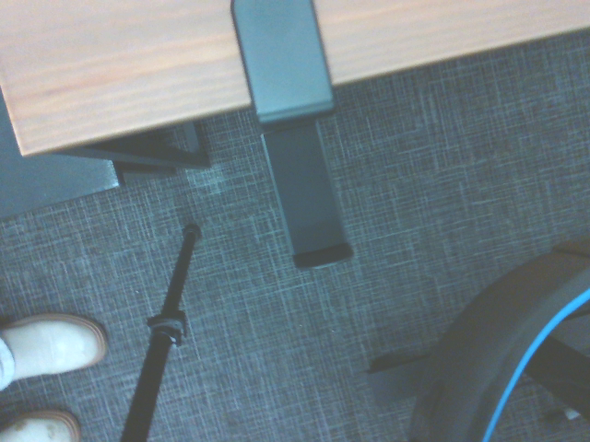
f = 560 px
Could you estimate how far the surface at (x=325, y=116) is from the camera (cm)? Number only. 27.6
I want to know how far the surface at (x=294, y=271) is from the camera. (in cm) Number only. 109.3
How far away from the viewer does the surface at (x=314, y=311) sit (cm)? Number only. 110.5
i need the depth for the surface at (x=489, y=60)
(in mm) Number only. 1067
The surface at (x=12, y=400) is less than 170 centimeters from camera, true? Yes
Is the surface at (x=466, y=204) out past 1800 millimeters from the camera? No
